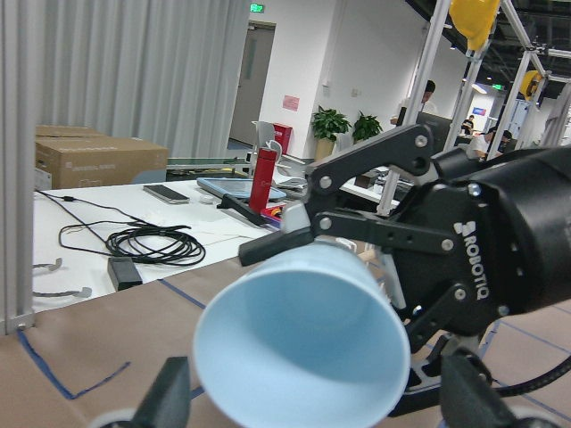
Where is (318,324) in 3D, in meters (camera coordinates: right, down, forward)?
(0.016, 0.059, 0.224)

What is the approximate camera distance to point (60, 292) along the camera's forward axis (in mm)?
723

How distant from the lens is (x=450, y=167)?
0.674ft

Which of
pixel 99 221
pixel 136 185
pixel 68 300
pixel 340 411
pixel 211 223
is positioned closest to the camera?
pixel 340 411

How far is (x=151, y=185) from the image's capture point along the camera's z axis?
143.4 cm

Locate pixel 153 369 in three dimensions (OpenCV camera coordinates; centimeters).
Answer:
(-16.5, 18.8, 50.6)

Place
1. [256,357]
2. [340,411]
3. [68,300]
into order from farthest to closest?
[68,300], [256,357], [340,411]

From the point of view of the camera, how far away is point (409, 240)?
20.3 centimetres

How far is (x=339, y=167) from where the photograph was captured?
7.80 inches

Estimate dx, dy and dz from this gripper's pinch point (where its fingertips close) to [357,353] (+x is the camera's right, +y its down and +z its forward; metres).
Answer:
(0.021, 0.009, 0.040)

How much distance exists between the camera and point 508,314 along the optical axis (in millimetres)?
210

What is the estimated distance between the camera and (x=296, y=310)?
0.223m

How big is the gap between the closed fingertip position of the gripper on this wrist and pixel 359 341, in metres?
0.048

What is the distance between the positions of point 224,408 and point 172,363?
50 mm

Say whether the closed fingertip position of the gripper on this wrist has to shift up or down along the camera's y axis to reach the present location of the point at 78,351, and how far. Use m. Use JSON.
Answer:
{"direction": "down", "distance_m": 0.109}

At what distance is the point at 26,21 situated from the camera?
0.399m

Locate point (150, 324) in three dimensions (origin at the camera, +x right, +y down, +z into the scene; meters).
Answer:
(-0.195, 0.154, 0.588)

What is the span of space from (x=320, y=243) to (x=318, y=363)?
6.2cm

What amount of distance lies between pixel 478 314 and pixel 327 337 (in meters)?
0.078

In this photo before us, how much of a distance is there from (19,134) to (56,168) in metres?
2.509

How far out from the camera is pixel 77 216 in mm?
1070

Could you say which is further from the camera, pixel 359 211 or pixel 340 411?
pixel 359 211

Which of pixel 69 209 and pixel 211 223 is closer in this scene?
pixel 69 209

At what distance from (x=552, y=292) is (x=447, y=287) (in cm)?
4.6

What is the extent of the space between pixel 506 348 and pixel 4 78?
84.5 centimetres

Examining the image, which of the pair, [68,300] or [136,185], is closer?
[68,300]

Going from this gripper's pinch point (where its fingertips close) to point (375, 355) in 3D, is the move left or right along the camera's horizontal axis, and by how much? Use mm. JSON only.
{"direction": "right", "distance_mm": 27}
